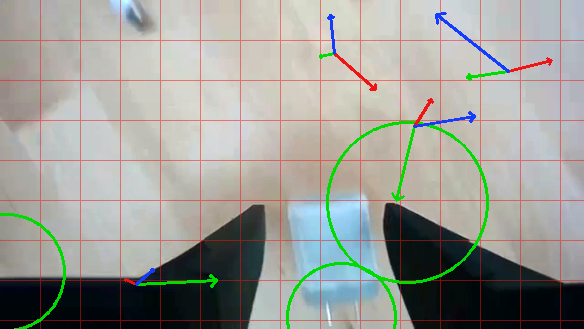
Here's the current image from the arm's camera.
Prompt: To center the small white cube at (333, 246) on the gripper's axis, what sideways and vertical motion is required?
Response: 3 mm right, 6 mm down

